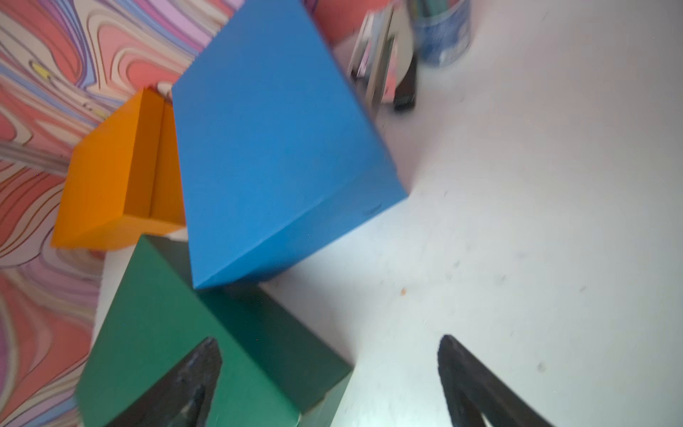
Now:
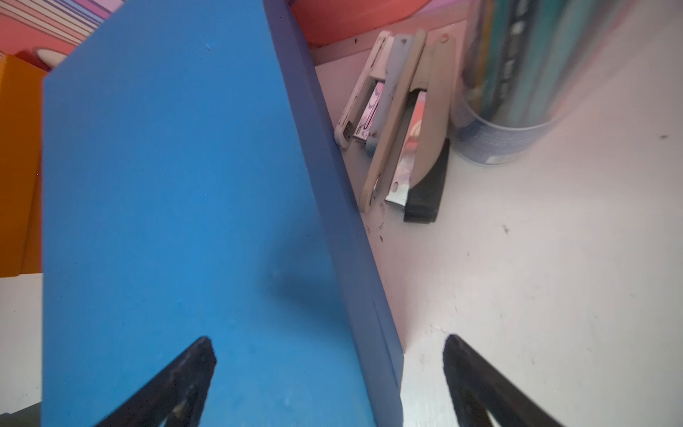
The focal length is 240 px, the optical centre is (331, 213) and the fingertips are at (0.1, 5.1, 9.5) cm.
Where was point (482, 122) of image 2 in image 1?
[428, 26]
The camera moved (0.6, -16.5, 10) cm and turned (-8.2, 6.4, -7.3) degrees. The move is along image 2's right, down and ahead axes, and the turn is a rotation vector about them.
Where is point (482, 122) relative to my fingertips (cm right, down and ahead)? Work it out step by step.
Same point in image 1: (428, 26)
Lens distortion: small, but non-square pixels can throw off triangulation
Estimated depth ~ 14.6 cm
Right of the camera ~ 9.2 cm
Down from the camera ~ -5.2 cm
Offset = (right, down, depth) - fingertips = (9.2, -5.2, 14.6) - (0.1, 5.1, 9.5) = (9.1, -10.3, 5.1) cm
Between the fingers? no
